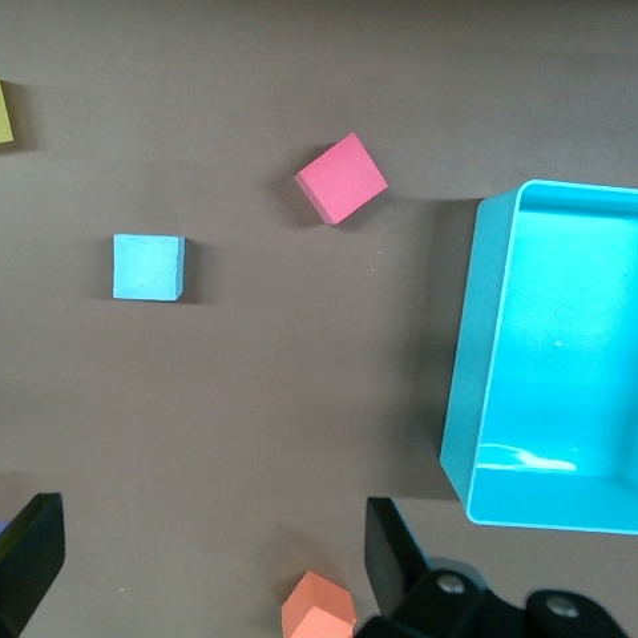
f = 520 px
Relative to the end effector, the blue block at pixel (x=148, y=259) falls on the left.
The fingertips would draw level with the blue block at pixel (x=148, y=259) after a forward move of 33 cm.
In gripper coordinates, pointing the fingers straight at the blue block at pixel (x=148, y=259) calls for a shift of 9 cm to the left and 8 cm up.
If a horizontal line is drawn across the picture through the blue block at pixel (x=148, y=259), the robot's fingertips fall below it.
